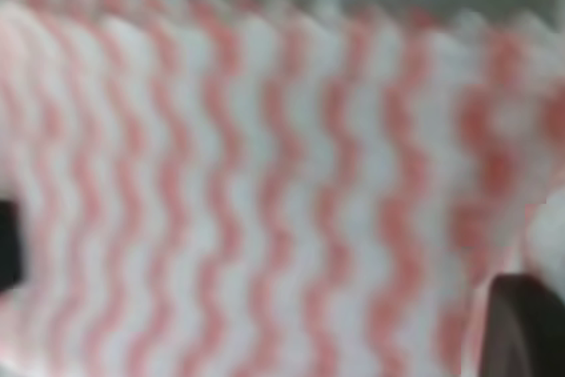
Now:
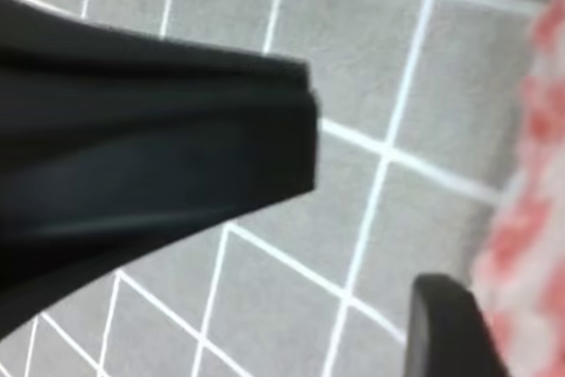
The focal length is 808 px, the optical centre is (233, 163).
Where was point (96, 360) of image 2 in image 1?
out of view
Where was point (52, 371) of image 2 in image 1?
out of view
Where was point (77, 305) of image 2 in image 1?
out of view
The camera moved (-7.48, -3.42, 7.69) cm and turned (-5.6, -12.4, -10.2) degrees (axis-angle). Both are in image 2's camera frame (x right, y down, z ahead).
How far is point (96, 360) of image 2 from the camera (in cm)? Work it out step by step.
In image 1: out of view, so can't triangulate
Depth by eye ≈ 29.8 cm
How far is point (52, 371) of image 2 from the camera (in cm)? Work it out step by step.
In image 1: out of view, so can't triangulate
Depth by eye ≈ 32.4 cm
